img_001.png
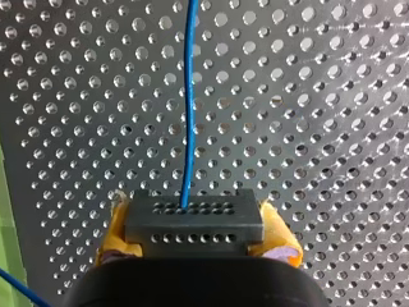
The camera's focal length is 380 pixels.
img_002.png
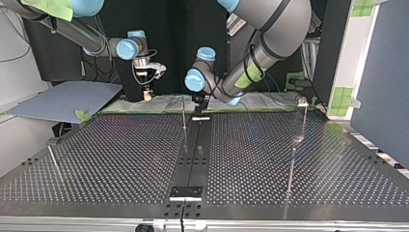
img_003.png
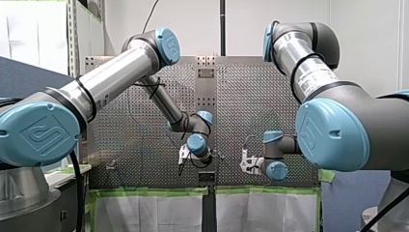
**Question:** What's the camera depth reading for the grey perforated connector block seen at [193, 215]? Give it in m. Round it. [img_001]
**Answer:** approx. 0.12 meters

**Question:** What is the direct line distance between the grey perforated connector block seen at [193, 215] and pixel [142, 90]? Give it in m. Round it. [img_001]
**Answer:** approx. 0.20 meters

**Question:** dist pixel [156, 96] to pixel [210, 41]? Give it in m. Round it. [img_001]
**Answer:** approx. 0.06 meters

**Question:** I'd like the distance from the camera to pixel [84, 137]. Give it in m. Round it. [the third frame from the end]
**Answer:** approx. 0.32 meters

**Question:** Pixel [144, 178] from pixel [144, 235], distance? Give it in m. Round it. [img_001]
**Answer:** approx. 0.22 meters

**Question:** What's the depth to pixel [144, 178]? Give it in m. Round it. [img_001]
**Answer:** approx. 0.33 meters

